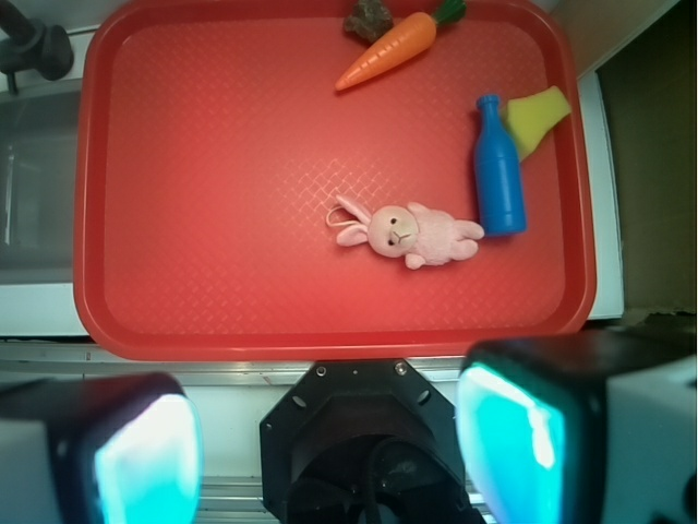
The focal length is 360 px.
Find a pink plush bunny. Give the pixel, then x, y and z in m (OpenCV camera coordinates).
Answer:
(413, 233), at (0.059, -0.024, 0.256)

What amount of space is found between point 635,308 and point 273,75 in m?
0.364

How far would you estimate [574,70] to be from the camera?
11.26 inches

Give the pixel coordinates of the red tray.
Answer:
(217,218)

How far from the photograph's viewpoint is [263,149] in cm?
29.1

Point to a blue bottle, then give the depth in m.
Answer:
(496,174), 0.265 m

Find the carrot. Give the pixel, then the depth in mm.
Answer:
(393, 46), 278 mm

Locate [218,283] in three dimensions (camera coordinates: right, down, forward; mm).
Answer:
(-89, 13, 283)

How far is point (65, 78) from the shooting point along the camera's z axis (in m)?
0.294

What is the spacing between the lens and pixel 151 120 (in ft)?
0.952

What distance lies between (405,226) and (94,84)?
275 millimetres

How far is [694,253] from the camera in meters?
0.233

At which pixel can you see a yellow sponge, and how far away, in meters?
[537, 118], 0.266 meters

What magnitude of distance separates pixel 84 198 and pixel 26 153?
9.0 centimetres

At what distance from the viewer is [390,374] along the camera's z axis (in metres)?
0.263

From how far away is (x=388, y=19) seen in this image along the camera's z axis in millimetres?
280

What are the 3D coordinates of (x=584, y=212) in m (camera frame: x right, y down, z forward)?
(0.202, -0.044, 0.277)

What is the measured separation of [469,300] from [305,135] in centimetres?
18.7

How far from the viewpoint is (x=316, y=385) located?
0.260 metres
